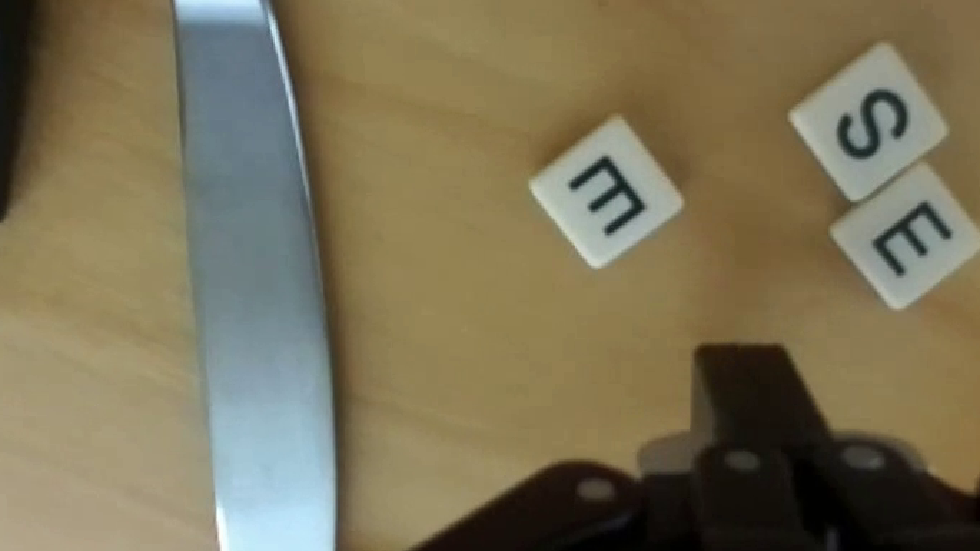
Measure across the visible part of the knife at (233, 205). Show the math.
True size ≈ 2.0 cm
Opposite edges: (187, 210), (310, 197)
Apparent size = √((310 − 187)² + (210 − 197)²) = 124 px
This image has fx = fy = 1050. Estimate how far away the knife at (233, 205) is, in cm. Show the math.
Depth = focal length × true size ÷ apparent size = 1050 × 2.0 ÷ 124 = 16.9 cm
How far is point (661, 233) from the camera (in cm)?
17.2
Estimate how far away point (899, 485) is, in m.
0.122
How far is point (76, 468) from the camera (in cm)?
18.6
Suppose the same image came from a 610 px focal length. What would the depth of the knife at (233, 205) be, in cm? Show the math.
Depth = focal length × true size ÷ apparent size = 610 × 2.0 ÷ 124 = 9.8 cm
